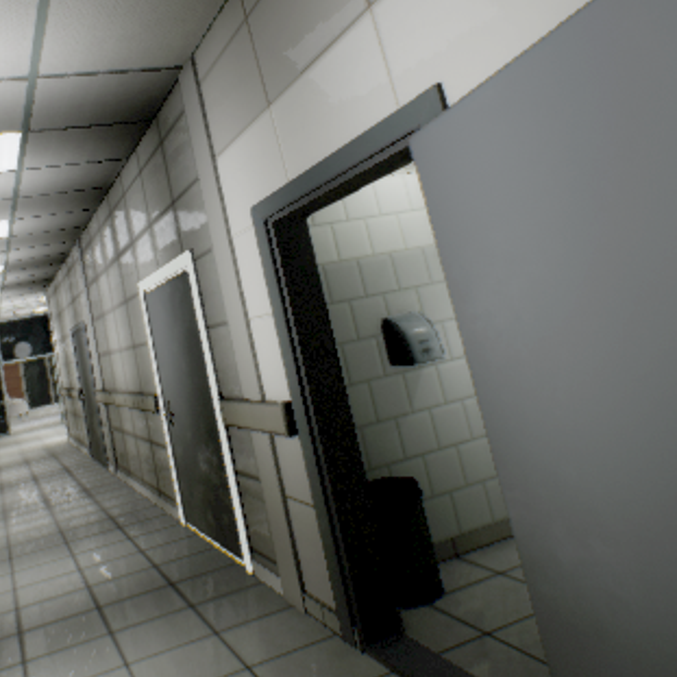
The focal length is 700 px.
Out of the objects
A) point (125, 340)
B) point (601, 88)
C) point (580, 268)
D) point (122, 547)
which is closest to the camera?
point (601, 88)

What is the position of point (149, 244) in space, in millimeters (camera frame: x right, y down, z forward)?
(-1676, -823, 5951)

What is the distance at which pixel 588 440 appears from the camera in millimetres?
1863

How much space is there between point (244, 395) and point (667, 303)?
3159 mm

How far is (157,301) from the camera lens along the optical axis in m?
5.97

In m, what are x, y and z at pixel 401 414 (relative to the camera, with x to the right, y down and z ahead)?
(0.35, 0.43, 4.64)

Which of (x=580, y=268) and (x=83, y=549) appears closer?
(x=580, y=268)

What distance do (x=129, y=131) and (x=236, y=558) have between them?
3291mm

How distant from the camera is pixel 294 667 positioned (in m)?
3.62

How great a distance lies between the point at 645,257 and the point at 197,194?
3.51 metres

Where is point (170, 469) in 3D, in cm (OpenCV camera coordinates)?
(-160, 119, 670)

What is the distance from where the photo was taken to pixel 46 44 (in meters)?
3.38

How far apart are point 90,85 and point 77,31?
31.5 inches

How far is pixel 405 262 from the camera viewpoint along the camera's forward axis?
15.5 feet

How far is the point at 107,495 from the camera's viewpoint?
839cm

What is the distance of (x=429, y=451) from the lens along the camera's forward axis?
4707 mm

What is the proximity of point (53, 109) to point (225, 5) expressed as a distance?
1.60m

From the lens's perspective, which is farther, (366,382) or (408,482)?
(366,382)

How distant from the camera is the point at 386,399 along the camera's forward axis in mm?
4593

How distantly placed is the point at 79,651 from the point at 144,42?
11.4 feet

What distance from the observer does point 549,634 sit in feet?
7.55

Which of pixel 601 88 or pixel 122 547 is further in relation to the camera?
pixel 122 547

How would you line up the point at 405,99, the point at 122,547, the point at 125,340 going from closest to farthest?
1. the point at 405,99
2. the point at 122,547
3. the point at 125,340
